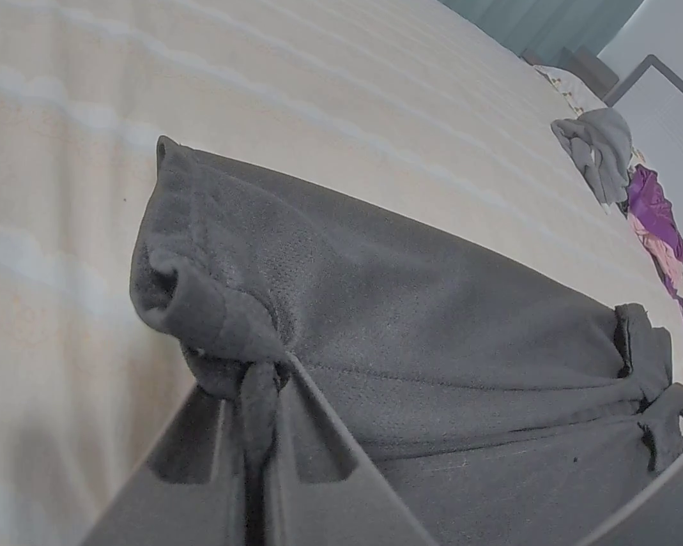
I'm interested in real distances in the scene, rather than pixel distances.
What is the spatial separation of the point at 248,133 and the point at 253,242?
0.240 ft

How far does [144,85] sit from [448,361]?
8.18 inches

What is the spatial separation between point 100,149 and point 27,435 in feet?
0.37

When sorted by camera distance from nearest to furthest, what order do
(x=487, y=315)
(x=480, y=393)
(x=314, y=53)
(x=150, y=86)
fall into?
1. (x=150, y=86)
2. (x=480, y=393)
3. (x=487, y=315)
4. (x=314, y=53)

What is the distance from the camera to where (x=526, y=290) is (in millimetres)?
219

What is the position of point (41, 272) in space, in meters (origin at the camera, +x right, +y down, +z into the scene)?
(-0.097, 0.006, 0.083)

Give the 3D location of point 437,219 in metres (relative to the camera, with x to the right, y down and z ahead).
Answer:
(0.064, -0.033, 0.218)

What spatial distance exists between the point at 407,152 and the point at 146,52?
0.19 meters

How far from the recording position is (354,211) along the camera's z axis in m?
0.16

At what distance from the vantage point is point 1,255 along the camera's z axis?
75 millimetres

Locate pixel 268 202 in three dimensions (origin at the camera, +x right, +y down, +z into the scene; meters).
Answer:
(-0.030, -0.029, 0.133)

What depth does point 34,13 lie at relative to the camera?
0.10 meters

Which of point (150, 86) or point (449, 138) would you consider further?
point (449, 138)

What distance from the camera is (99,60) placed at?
0.12m

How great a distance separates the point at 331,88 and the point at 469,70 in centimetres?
39.7

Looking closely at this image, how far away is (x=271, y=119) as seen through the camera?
6.83 inches

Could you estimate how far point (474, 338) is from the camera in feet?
0.59

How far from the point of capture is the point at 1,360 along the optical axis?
2.65 inches

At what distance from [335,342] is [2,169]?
5.83 inches

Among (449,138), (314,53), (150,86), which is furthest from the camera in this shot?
(449,138)

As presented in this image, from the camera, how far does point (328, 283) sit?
5.34 inches

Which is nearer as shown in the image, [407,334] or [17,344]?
[17,344]

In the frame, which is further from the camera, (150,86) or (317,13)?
(317,13)
